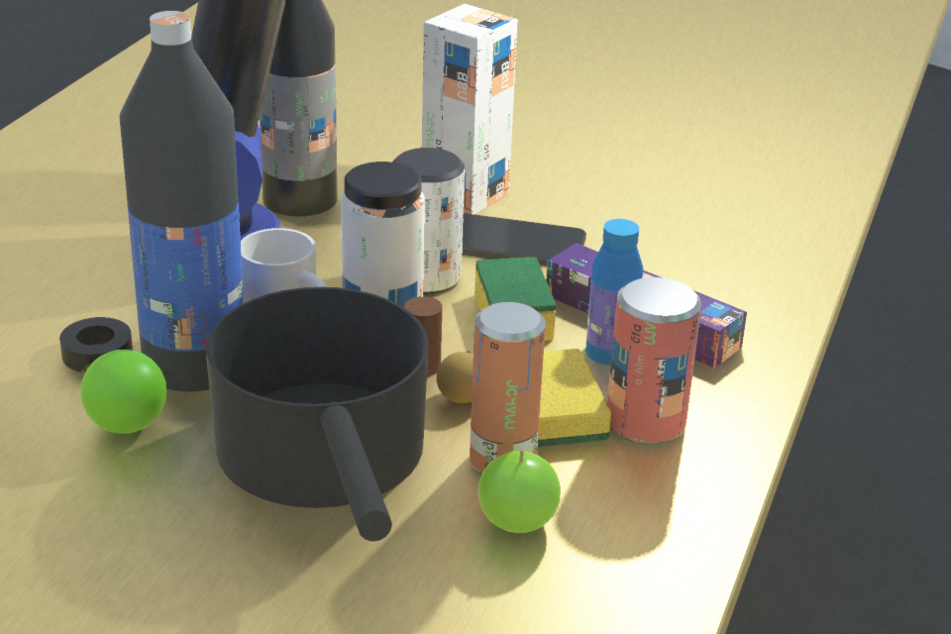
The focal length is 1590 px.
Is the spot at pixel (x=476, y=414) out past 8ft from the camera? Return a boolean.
False
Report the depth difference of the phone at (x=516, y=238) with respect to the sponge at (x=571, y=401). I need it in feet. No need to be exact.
About 1ft further away.
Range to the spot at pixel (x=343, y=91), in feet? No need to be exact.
Close to 6ft.
